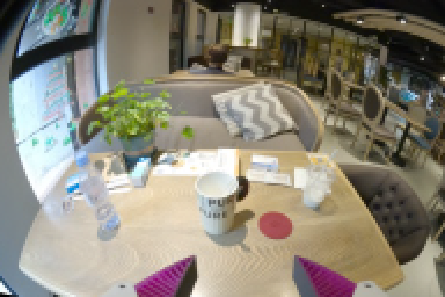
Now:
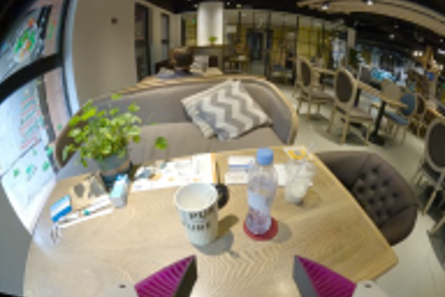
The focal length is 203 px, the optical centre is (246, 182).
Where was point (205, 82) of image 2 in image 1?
[236, 81]
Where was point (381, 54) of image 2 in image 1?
[411, 75]
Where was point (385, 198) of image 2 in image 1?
[400, 217]
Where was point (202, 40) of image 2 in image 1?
[237, 41]
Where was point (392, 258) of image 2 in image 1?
[399, 275]
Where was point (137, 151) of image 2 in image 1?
[163, 138]
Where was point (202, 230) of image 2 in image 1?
[218, 219]
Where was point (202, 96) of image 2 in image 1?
[233, 94]
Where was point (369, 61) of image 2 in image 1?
[399, 81]
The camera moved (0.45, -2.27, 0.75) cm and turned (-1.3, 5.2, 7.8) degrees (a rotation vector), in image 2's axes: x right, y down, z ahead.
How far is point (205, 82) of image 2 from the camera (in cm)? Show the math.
Same point in image 1: (236, 81)
Lens distortion: too large to triangulate
Estimated depth ≈ 144.1 cm
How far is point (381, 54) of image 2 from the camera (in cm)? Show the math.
Same point in image 1: (411, 75)
Lens distortion: too large to triangulate
Estimated depth ≈ 464.2 cm
